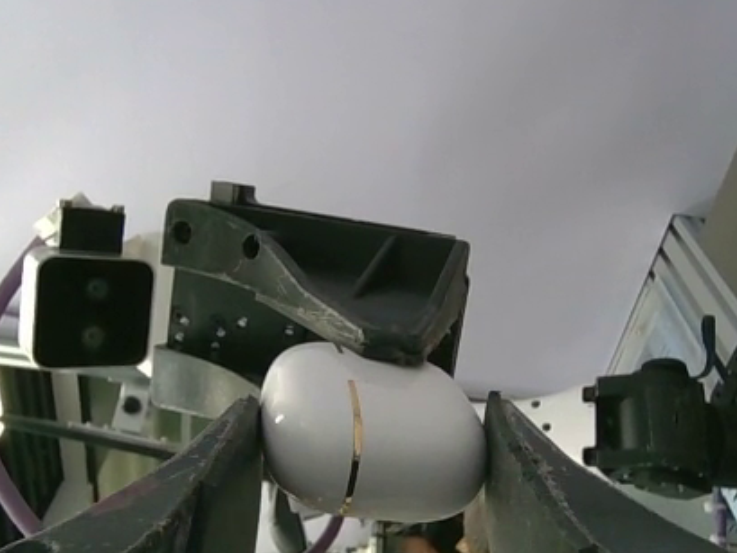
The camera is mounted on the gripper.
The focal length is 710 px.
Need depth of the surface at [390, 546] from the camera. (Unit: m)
2.959 m

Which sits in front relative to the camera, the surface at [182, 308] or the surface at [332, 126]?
the surface at [182, 308]

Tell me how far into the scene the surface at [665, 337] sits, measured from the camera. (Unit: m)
0.732 m

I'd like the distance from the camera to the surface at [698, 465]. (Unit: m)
0.454 m

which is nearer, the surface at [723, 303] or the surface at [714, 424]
the surface at [714, 424]

